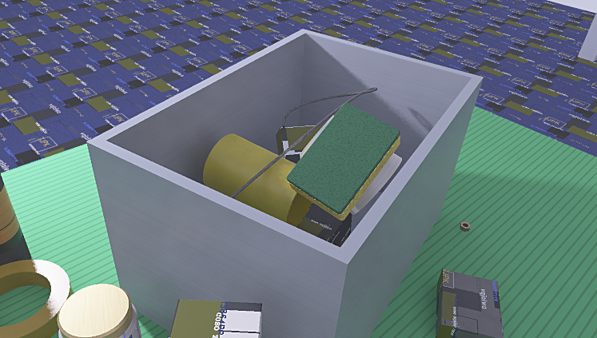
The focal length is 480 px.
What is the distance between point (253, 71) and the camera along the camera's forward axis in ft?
1.989

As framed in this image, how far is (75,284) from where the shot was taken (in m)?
0.572

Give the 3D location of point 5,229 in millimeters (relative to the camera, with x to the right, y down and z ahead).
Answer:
(-333, 69, 543)

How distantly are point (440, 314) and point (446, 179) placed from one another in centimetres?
18.2

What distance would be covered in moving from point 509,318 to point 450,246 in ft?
0.410

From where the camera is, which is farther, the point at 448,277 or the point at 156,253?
the point at 448,277

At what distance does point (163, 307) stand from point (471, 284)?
0.357 m

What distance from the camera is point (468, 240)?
68.2 cm

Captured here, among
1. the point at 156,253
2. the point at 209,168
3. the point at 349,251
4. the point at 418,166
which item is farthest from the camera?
the point at 209,168

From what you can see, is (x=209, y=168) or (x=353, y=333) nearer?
(x=353, y=333)

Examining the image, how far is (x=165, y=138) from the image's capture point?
1.649ft

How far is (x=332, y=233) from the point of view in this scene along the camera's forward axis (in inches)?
22.53

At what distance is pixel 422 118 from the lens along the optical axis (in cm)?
65.8

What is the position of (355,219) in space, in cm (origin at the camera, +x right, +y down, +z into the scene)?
(8.2, 7.3, 69.8)

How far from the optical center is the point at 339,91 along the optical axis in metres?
0.706

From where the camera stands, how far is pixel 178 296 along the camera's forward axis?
478 millimetres

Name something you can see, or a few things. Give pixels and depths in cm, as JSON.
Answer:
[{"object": "jar", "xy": [101, 330], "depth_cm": 40.0}, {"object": "sponge", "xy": [344, 161], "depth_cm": 47.1}, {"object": "mug", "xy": [263, 192], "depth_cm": 50.6}]

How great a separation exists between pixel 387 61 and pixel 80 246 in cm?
47.0
